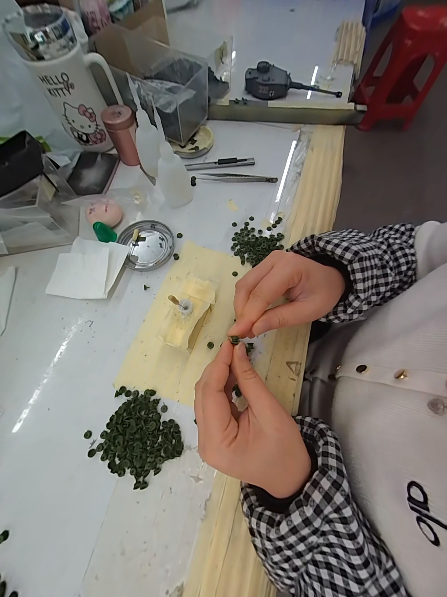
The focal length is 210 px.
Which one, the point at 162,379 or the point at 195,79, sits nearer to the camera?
the point at 162,379

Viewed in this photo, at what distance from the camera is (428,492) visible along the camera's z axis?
13.0 cm

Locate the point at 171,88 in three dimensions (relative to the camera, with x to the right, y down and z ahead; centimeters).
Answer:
(-8.8, -35.5, 35.0)

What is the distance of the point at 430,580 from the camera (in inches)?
4.75

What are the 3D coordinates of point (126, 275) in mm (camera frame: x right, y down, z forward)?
(-129, -31, 275)

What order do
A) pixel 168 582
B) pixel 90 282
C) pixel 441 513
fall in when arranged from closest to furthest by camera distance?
pixel 441 513 < pixel 168 582 < pixel 90 282

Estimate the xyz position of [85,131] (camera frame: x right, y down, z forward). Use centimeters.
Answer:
(-21.9, -26.5, 32.8)

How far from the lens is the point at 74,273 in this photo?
27.5cm

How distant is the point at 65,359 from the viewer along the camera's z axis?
24.2 centimetres

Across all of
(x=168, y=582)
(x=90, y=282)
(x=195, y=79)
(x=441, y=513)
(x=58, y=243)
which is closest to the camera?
(x=441, y=513)

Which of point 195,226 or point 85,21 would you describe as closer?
point 195,226

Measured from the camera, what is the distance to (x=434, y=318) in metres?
0.183

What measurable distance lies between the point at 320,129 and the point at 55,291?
0.512 m

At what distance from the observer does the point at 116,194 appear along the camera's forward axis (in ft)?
1.000

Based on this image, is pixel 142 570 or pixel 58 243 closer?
pixel 142 570

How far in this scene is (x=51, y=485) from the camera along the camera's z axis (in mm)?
201

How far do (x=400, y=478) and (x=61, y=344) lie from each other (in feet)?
1.121

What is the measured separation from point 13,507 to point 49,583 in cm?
7.1

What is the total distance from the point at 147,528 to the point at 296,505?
0.484ft

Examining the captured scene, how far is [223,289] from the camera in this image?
10.51 inches

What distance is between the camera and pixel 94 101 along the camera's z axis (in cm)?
31.4

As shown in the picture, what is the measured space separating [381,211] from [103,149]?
1.987 metres

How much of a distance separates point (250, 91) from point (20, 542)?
0.712 meters
